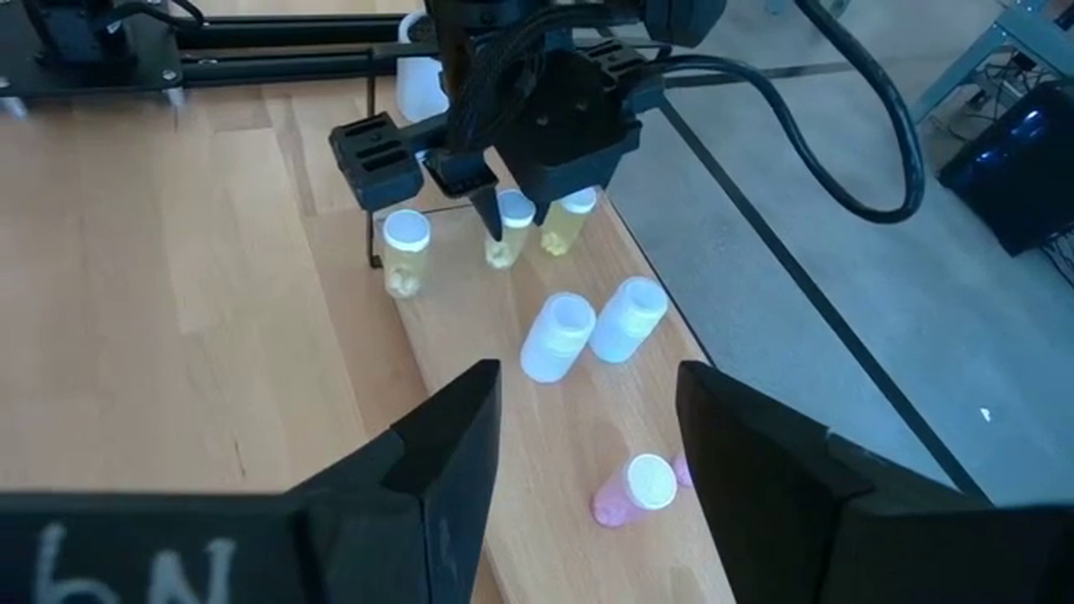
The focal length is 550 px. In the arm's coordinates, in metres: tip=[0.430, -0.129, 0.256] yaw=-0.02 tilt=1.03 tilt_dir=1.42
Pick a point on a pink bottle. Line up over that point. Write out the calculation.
Pink bottle: at (636, 489)
Where the gripper would land: (453, 599)
Error right in the picture ≈ 0.075 m
Error up in the picture ≈ 0.036 m
Picture right, in the arm's axes = (cos(yaw), sin(yaw)) = (cos(-0.02), sin(-0.02)) = (1.000, -0.020)
Picture up, in the arm's axes = (-sin(yaw), cos(yaw)) = (0.020, 1.000)
Move = error right · picture right + error up · picture up = 0.075 · (1.000, -0.020) + 0.036 · (0.020, 1.000) = (0.076, 0.034) m
Target = tip + move = (0.430, -0.129) + (0.076, 0.034) = (0.506, -0.095) m
Length of the move = √(0.076² + 0.034²) = 0.083 m
Already lined up (within 0.02 m)? 0.083 ≥ 0.02, so no
